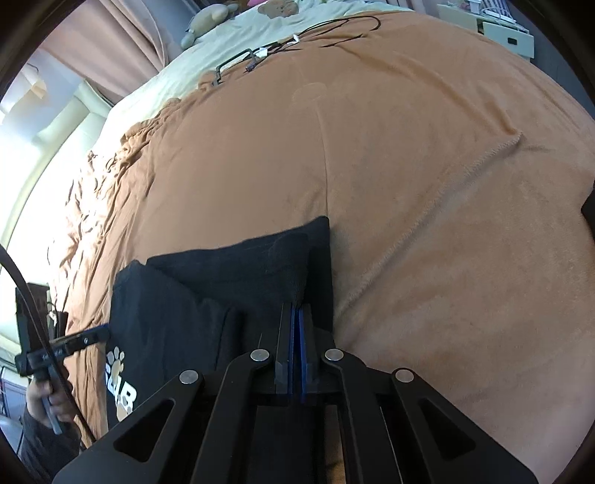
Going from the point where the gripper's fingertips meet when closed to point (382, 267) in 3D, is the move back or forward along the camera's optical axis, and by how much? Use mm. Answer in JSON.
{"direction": "forward", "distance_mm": 34}

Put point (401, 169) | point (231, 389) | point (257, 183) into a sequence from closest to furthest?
point (231, 389) → point (401, 169) → point (257, 183)

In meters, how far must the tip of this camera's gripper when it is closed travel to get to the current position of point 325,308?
0.04

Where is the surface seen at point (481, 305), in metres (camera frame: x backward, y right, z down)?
(-0.115, 0.123, 0.036)

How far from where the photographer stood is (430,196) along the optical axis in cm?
16.5

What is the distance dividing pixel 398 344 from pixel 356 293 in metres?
0.05

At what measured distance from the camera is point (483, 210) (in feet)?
0.45

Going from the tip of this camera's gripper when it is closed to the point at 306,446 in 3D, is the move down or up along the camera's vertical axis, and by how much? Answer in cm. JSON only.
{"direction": "down", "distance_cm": 9.3}

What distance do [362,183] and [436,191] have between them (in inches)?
2.72

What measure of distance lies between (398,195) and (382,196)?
0.01m

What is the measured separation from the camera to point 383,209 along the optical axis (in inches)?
7.18

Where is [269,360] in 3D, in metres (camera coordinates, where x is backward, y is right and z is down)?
(-0.077, -0.009, 0.039)

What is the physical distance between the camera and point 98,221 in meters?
0.56

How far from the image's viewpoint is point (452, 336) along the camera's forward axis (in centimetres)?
11.8

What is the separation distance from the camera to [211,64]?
0.65 m

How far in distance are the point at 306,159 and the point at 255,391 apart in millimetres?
238

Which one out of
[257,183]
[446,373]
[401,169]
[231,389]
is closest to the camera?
[231,389]

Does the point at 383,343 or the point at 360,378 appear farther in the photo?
the point at 383,343

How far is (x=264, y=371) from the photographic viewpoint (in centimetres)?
7.5

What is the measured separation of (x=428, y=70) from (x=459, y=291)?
0.31 m

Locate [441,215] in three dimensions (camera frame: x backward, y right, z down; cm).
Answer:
(-15.5, 11.4, -2.8)

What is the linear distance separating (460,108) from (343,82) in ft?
0.58

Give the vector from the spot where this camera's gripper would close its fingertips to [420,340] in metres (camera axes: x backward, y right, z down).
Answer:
(0.002, 0.079, 0.021)

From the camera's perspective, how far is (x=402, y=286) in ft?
0.49

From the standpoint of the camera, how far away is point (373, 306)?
0.501ft

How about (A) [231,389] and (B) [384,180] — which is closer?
(A) [231,389]

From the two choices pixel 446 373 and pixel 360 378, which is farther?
pixel 446 373
